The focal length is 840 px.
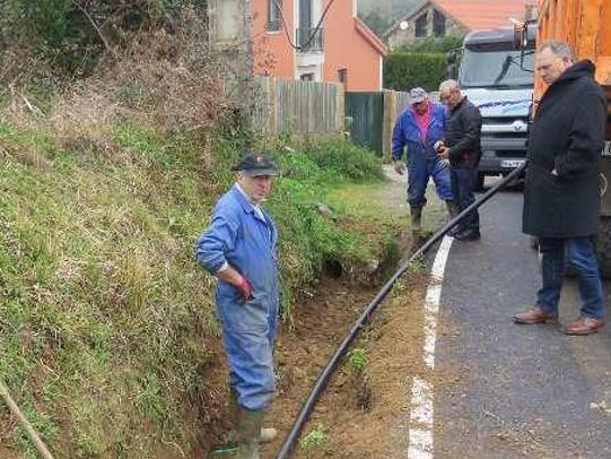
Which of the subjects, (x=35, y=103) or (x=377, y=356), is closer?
(x=377, y=356)

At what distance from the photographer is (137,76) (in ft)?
29.2

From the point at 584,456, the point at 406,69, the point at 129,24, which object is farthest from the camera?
the point at 406,69

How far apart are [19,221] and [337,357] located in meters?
2.42

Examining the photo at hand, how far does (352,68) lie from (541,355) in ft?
109

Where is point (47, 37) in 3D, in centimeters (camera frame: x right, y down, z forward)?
(-332, -247, 1081)

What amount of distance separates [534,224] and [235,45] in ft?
12.8

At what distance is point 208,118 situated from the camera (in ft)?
27.7

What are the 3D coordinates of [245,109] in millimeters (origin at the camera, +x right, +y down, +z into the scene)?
(-634, -1274, 8880)

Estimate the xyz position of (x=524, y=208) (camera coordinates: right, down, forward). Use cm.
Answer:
(172, -16, 657)

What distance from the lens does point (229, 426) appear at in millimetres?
5823

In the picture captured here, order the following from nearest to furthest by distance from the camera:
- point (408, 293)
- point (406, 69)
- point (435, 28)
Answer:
1. point (408, 293)
2. point (406, 69)
3. point (435, 28)

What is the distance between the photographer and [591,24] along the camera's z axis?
655 cm

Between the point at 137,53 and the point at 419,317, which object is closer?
the point at 419,317

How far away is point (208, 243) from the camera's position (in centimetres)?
475

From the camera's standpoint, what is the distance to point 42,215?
18.4ft

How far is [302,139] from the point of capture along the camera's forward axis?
54.1ft

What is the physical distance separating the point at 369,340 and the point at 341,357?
479mm

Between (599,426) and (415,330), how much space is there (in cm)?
191

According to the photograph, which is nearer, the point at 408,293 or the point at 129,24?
the point at 408,293

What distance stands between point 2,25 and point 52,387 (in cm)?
719

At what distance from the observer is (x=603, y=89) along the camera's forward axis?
6428 millimetres

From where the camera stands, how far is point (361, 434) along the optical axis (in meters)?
4.97
